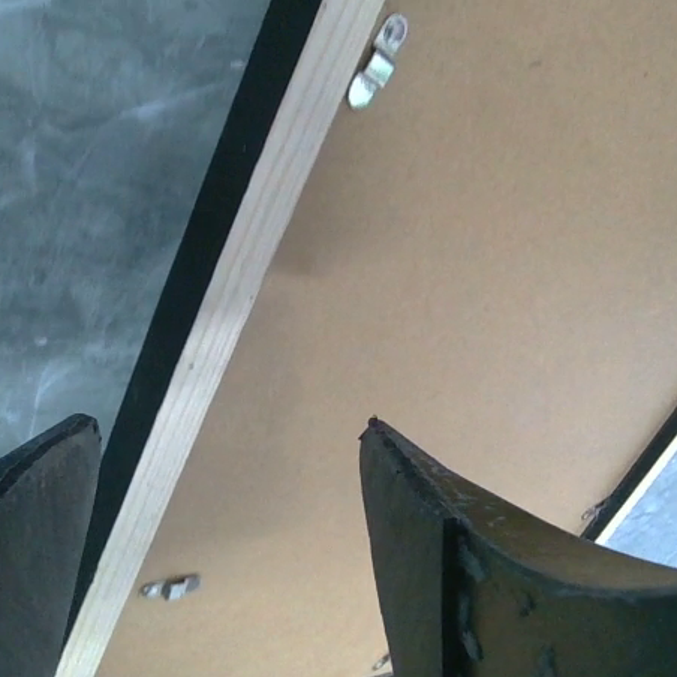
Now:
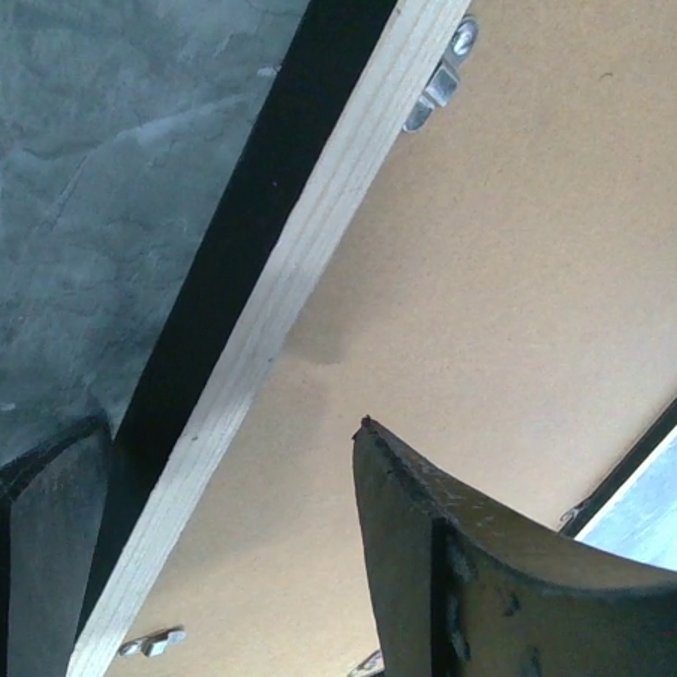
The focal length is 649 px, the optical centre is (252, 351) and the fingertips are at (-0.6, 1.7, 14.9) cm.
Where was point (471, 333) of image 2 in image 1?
[446, 299]
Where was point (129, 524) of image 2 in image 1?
[139, 447]
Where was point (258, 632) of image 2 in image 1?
[275, 596]
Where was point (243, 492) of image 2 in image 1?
[245, 436]
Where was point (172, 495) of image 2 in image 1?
[178, 413]
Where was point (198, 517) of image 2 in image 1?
[202, 449]
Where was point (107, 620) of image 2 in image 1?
[124, 543]
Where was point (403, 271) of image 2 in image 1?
[370, 233]
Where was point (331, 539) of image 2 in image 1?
[337, 502]
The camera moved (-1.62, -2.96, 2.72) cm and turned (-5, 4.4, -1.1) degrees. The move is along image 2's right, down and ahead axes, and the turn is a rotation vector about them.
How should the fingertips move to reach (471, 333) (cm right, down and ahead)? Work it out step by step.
Same point in image 1: (446, 299)
Lens distortion: small
With the camera's turn undone = (446, 299) rotated by (5, -4.4, 1.1) degrees = (396, 246)
Shift in y = 246 - 333 = -87 px
Pixels from centre = 246 - 351 = -105 px
Depth = (focal length * move down - pixels from centre * move ahead) / shift = (649 * (-2.96) - (-105) * 2.72) / (-87) = (-1921.04 - (-285.6)) / (-87) = -1635.44 / (-87) = 18.8 cm
Right of the camera = (x - centre x) * depth / focal length = (471 - 252) * 18.8 / 649 = 6.3 cm
Down from the camera = (y - centre y) * depth / focal length = (333 - 351) * 18.8 / 649 = -0.5 cm
Offset = (right, down, depth) - fingertips = (6.3, -0.5, 18.8) - (-0.6, 1.7, 14.9) = (6.9, -2.2, 3.9) cm
Is that point where the fingertips would close? no
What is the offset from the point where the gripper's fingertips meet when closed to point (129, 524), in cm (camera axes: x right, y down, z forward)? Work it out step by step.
Same point in image 1: (139, 447)
Lens distortion: small
With the camera's turn undone = (139, 447) rotated by (5, -4.4, 1.1) degrees = (87, 388)
Shift in y = 388 - 524 = -136 px
Pixels from centre = 388 - 351 = 37 px
Depth = (focal length * move down - pixels from centre * move ahead) / shift = (649 * (-2.96) - 37 * 2.72) / (-136) = (-1921.04 - 100.64) / (-136) = -2021.68 / (-136) = 14.9 cm
Right of the camera = (x - centre x) * depth / focal length = (129 - 252) * 14.9 / 649 = -2.8 cm
Down from the camera = (y - centre y) * depth / focal length = (524 - 351) * 14.9 / 649 = 4.0 cm
Offset = (right, down, depth) - fingertips = (-2.8, 4.0, 14.9) - (-0.6, 1.7, 14.9) = (-2.2, 2.3, 0.0) cm
Is that point where the fingertips would close? maybe
